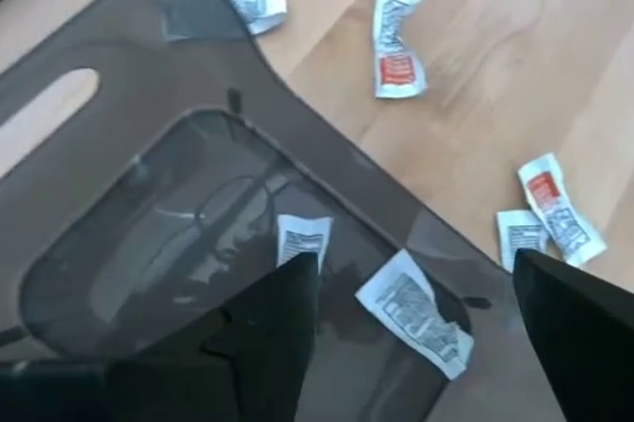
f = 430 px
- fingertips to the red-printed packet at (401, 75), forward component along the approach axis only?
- roughly 5.1 inches
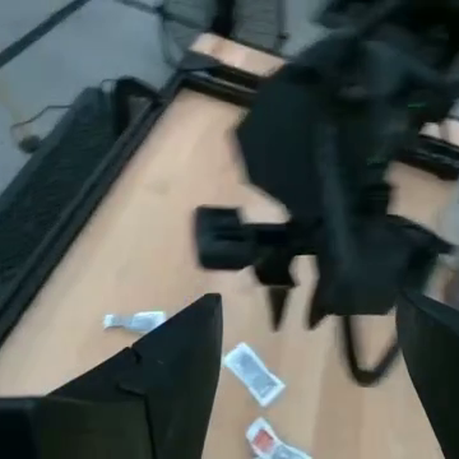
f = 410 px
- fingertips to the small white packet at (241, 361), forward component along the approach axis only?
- roughly 9.8 inches
